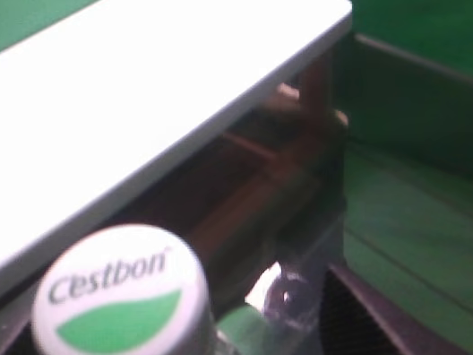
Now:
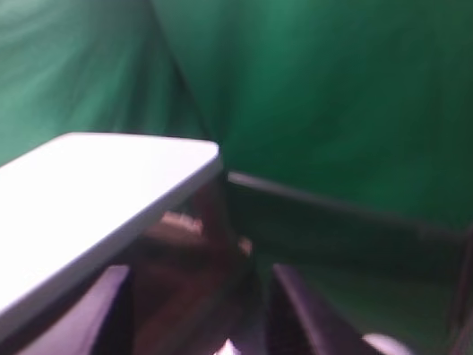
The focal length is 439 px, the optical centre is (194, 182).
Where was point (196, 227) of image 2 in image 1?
[296, 92]
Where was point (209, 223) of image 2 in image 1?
[310, 92]
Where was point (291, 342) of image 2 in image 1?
on the gripper
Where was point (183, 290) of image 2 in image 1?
[279, 151]
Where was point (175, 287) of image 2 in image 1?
[271, 147]
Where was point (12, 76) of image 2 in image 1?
out of view
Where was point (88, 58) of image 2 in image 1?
out of view
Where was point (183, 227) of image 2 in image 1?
[281, 93]
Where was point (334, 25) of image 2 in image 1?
out of view
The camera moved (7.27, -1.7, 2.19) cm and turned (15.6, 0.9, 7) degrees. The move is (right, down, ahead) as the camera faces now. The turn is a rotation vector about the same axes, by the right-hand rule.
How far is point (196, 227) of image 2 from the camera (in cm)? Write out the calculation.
Match in image 1: (296, 92)
Lens distortion: small
With the camera's turn undone = (296, 92) rotated by (-15.6, -0.9, -7) degrees = (282, 202)
Disparity in x = 282 - 196 = 86 px
Pixels from centre = 282 - 194 = 88 px
Depth = (focal length * move right - pixels from centre * move ahead) / disparity = (439 * 7.27 - 88 * 2.19) / 86 = (3191.53 - 192.72) / 86 = 2998.81 / 86 = 34.9 cm
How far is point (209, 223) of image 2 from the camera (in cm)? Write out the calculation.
Match in image 1: (310, 92)
Lens distortion: small
With the camera's turn undone = (310, 92) rotated by (-15.6, -0.9, -7) degrees = (296, 200)
Disparity in x = 296 - 209 = 87 px
Pixels from centre = 296 - 194 = 102 px
Depth = (focal length * move right - pixels from centre * move ahead) / disparity = (439 * 7.27 - 102 * 2.19) / 87 = (3191.53 - 223.38) / 87 = 2968.15 / 87 = 34.1 cm
